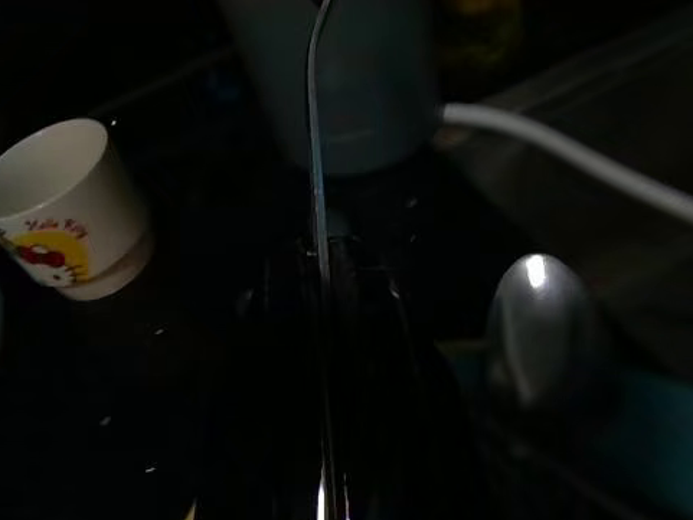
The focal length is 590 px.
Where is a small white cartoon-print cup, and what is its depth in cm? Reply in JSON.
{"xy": [62, 208], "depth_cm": 29.9}
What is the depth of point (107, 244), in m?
0.32
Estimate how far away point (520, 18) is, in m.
0.41
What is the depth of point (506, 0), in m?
0.39
